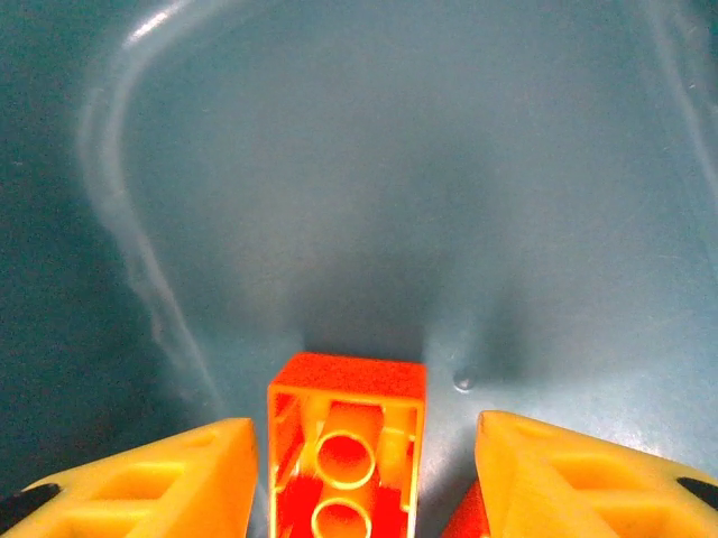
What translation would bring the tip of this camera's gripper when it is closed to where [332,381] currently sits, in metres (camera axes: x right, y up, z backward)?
(-0.007, 0.011, 0.000)

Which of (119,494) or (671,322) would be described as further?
(671,322)

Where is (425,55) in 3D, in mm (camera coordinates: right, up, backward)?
(14, 46, -93)

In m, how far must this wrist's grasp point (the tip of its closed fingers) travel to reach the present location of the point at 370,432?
0.002

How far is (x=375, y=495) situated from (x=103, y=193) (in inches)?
3.76

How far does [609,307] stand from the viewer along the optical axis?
0.319 feet

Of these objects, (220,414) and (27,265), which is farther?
(220,414)

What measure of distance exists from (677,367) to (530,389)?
32 mm

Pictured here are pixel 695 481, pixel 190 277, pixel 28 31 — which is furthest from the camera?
pixel 190 277

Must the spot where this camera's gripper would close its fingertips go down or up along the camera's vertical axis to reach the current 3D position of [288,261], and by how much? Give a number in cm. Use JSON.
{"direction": "up", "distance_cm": 3.7}

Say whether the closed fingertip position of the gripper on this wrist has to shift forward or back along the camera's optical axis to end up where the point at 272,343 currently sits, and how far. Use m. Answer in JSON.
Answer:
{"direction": "forward", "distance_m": 0.017}

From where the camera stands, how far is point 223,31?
9.5 centimetres

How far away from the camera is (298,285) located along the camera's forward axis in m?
0.107

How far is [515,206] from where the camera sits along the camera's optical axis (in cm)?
9.6

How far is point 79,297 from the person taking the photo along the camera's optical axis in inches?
3.83

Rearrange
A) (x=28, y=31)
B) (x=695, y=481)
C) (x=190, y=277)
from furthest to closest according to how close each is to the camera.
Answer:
(x=190, y=277) → (x=28, y=31) → (x=695, y=481)

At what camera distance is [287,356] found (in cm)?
11.1

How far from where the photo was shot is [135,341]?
0.105 m

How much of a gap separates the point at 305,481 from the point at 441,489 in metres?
0.035

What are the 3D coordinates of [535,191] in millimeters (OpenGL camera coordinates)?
(38, 17, -95)

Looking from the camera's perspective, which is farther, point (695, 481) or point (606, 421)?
point (606, 421)

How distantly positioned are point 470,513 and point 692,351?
63mm

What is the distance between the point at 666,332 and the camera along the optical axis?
9.6cm

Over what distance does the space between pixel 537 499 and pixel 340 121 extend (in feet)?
0.265

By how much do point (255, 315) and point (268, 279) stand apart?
10 millimetres

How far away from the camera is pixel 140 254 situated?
0.358 ft

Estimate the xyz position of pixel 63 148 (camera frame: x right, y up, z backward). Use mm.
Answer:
(-68, 28, -99)
